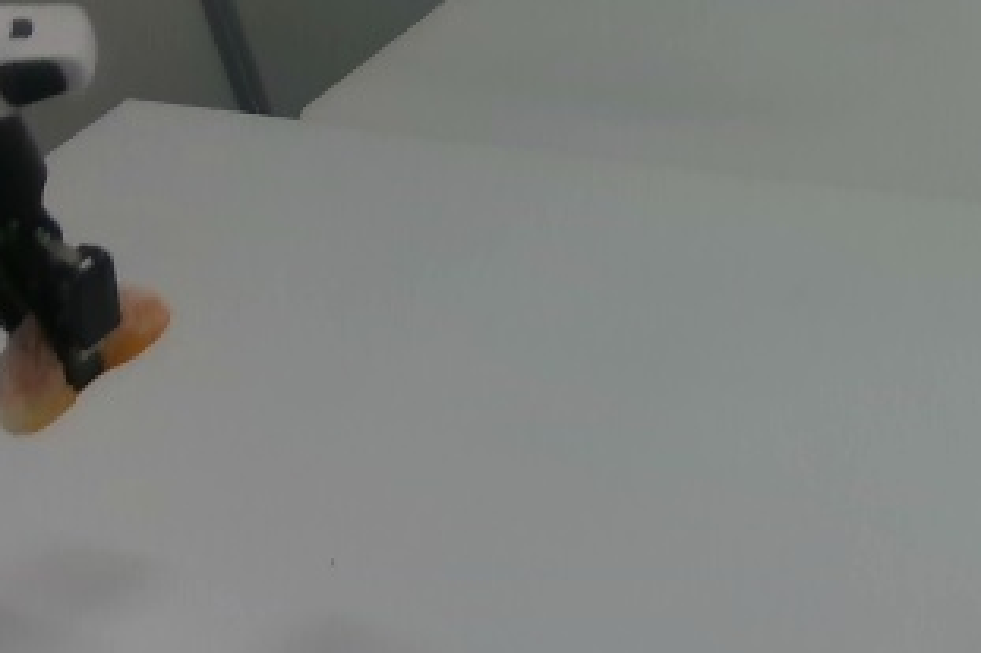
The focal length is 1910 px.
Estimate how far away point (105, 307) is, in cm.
106.2
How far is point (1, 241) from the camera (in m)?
1.030
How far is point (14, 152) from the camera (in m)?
1.006
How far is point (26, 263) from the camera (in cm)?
103.1
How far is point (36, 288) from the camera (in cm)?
104.8
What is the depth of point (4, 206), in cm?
100.6
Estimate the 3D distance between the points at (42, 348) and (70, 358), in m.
0.027
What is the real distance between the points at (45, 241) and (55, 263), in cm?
1.3
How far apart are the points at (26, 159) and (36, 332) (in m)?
0.124
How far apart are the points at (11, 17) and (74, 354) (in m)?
0.197
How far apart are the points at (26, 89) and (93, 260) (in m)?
0.102
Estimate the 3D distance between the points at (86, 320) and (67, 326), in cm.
1.2
